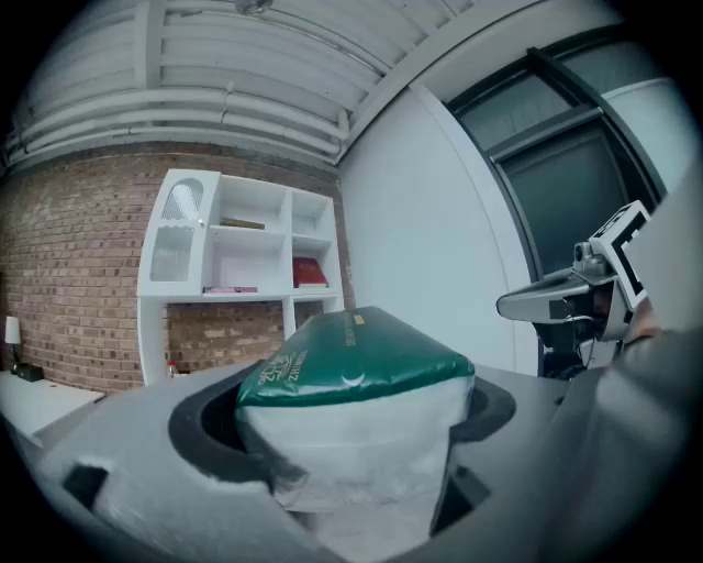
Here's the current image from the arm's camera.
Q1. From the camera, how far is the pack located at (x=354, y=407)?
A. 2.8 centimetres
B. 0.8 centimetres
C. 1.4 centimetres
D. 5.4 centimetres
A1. D

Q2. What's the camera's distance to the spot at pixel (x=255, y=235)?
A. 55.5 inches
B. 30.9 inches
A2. B

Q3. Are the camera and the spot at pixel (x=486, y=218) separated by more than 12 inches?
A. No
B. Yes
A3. B

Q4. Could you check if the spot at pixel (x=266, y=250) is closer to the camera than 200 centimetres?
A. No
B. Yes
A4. B

